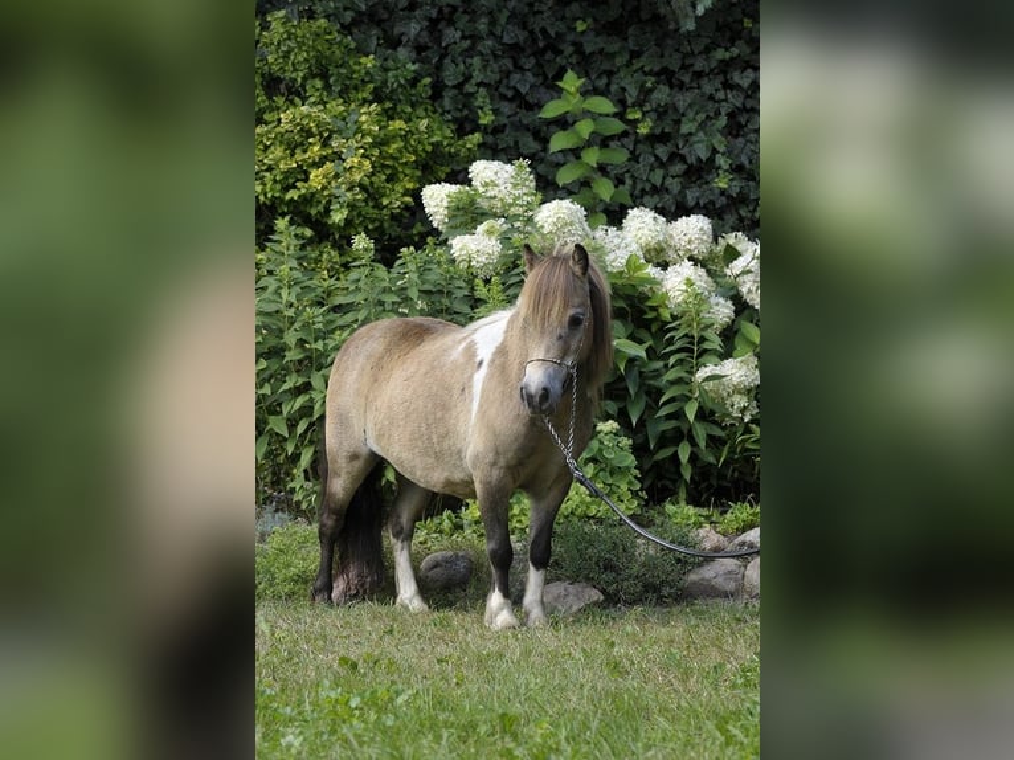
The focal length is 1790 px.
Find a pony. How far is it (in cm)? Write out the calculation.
Location: (462, 428)
Opposite edges: (319, 600), (595, 266)
Size in the image = sqrt((595 - 319)^2 + (600 - 266)^2) = 433 px
Actual size: about 114.6 cm
Depth = focal length * actual size / size in the image = 1790 * 114.6 / 433 = 473.8 cm
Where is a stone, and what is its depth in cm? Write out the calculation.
Location: (569, 596)
Opposite edges: (543, 599), (601, 595)
Size in the image = sqrt((601 - 543)^2 + (599 - 595)^2) = 58 px
Actual size: about 15.8 cm
Depth = focal length * actual size / size in the image = 1790 * 15.8 / 58 = 487.6 cm
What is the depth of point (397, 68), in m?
6.568
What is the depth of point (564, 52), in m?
6.713
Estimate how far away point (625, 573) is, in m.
4.871
